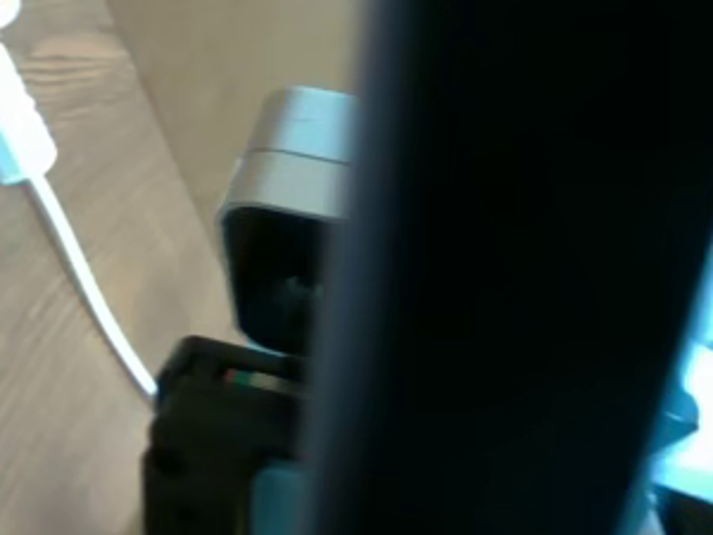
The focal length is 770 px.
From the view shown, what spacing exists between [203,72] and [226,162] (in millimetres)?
110

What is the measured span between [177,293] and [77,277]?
0.21 meters

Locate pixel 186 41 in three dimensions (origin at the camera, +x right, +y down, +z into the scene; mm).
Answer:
(-199, -262, 905)

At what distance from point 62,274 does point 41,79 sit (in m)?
0.19

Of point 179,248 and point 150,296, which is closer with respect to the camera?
point 150,296

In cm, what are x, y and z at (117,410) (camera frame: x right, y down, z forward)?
(-19.5, 11.6, 61.5)

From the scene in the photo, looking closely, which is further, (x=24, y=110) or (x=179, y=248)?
(x=179, y=248)

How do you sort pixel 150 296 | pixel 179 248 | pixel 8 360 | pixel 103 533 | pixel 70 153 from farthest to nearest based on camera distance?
pixel 179 248 → pixel 150 296 → pixel 70 153 → pixel 103 533 → pixel 8 360

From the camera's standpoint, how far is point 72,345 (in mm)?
580

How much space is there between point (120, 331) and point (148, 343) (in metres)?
0.06

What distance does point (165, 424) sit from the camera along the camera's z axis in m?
0.15

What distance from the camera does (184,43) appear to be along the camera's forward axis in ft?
2.97

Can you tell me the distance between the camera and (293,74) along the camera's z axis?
3.016 feet

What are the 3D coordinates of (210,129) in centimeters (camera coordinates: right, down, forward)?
(-17.9, -16.6, 94.2)

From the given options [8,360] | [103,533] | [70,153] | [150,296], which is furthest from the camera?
[150,296]

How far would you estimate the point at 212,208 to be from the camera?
0.97 meters

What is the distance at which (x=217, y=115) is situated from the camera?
93.5 centimetres

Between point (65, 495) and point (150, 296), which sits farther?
point (150, 296)

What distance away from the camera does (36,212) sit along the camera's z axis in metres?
0.59

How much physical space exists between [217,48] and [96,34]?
14.1 cm

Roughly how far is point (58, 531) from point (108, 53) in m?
0.55

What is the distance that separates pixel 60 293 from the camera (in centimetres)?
58.4

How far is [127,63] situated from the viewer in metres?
0.90
